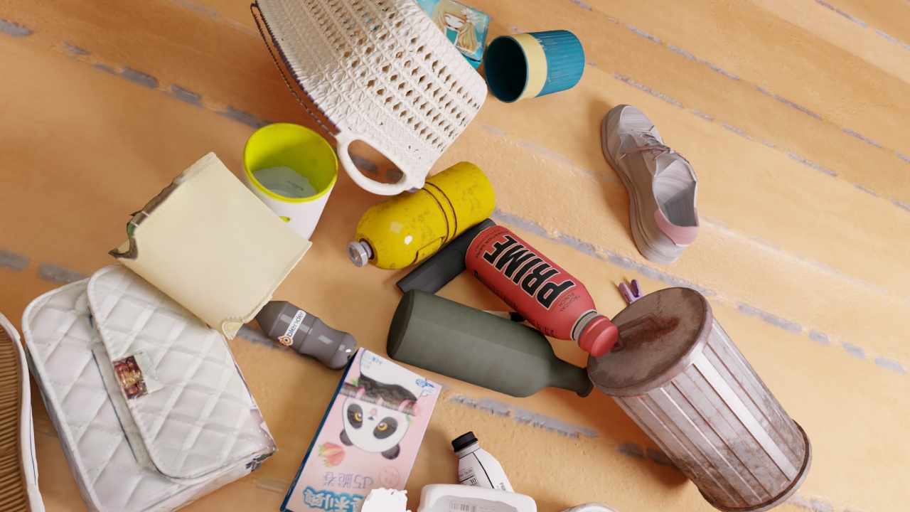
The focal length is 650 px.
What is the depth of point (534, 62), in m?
0.807
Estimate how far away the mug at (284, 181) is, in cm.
61.1
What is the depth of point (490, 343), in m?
0.604
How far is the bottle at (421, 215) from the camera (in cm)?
67.4
